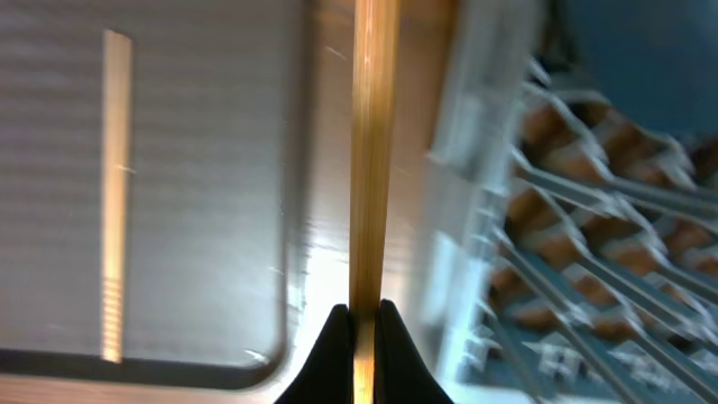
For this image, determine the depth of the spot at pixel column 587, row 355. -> 0.245m
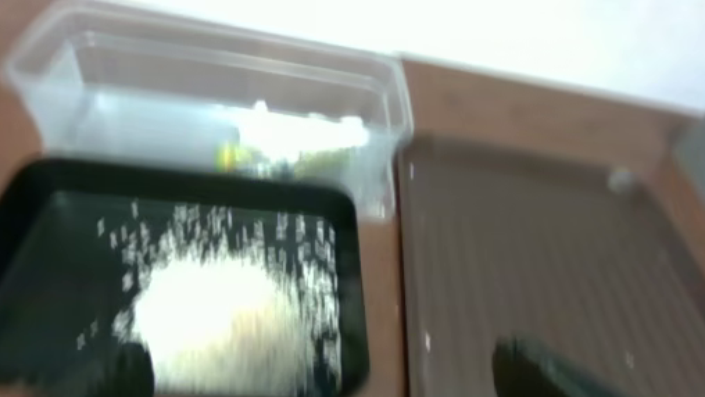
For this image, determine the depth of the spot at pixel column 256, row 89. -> 0.465m
